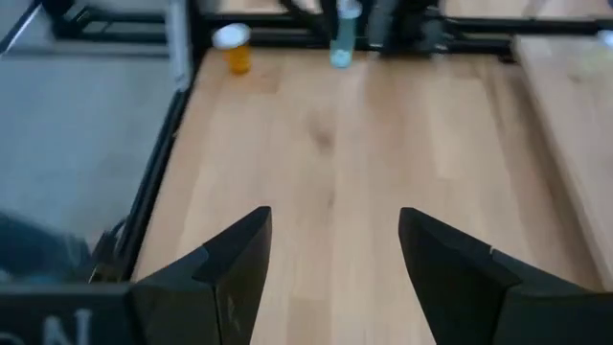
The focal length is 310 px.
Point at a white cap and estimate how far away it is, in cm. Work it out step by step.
Pixel: (231, 36)
Opposite edges: (213, 40), (249, 32)
Size in the image = sqrt((249 - 213)^2 + (40 - 32)^2) = 37 px
Real size: about 5.5 cm
Distance = focal length * real size / size in the image = 310 * 5.5 / 37 = 46.1 cm
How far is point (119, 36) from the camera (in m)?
0.574
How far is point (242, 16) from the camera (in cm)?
57.3
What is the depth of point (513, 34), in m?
0.549
